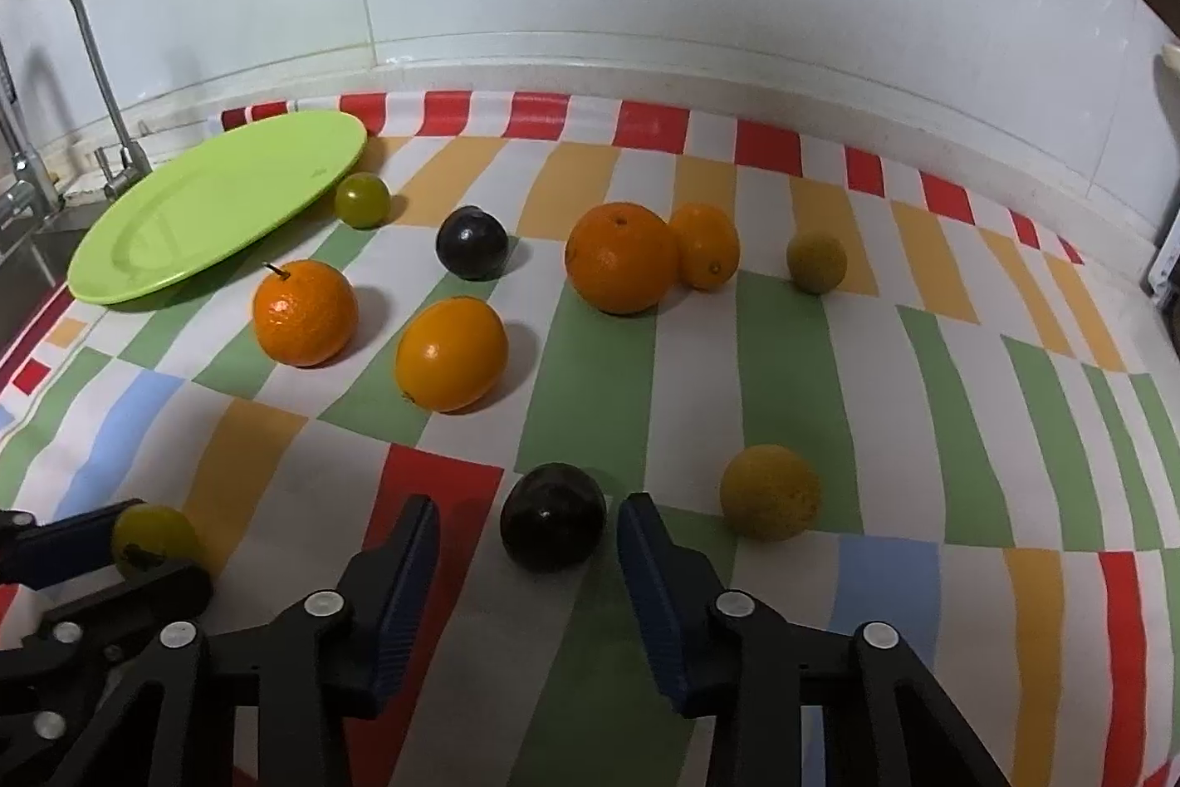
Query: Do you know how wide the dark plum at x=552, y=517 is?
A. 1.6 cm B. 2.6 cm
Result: B. 2.6 cm
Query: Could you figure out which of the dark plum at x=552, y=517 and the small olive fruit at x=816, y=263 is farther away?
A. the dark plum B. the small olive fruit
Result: B. the small olive fruit
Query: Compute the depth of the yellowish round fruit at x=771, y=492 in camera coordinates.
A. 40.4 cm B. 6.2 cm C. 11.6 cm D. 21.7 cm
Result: C. 11.6 cm
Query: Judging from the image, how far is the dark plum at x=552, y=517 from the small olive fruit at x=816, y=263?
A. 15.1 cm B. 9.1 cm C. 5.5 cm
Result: A. 15.1 cm
